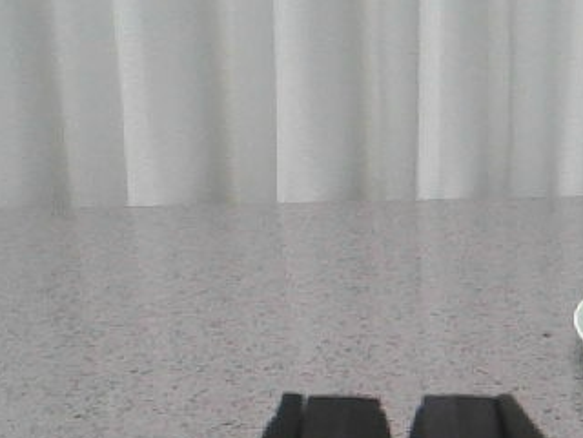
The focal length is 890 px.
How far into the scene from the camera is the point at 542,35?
2.524ft

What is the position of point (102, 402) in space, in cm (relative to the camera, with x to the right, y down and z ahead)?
(-8.5, 8.4, 42.1)

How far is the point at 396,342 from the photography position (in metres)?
0.468

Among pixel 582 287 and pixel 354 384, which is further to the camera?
pixel 582 287

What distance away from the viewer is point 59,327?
52.3 cm

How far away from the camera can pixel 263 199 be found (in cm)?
82.5

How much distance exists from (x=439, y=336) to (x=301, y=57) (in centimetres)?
37.5

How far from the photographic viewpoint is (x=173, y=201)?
32.45 inches

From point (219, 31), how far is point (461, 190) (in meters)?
0.254

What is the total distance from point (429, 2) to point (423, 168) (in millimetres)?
143

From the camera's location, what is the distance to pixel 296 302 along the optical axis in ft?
1.771

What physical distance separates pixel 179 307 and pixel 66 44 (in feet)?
1.179

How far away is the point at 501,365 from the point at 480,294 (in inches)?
4.36

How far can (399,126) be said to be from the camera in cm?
79.9

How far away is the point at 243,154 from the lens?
82.2 centimetres

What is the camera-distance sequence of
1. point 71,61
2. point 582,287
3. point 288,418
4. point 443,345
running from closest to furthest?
1. point 288,418
2. point 443,345
3. point 582,287
4. point 71,61

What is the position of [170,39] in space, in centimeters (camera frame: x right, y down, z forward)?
(-10.2, -15.3, 79.2)

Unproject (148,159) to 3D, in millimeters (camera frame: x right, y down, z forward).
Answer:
(-125, -52, 815)

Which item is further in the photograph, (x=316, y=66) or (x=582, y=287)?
(x=316, y=66)

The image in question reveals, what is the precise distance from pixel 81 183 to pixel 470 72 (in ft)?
1.199

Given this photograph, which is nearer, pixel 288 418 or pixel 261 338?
pixel 288 418

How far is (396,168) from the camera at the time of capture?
2.651ft

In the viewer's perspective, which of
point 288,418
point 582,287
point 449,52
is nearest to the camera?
point 288,418
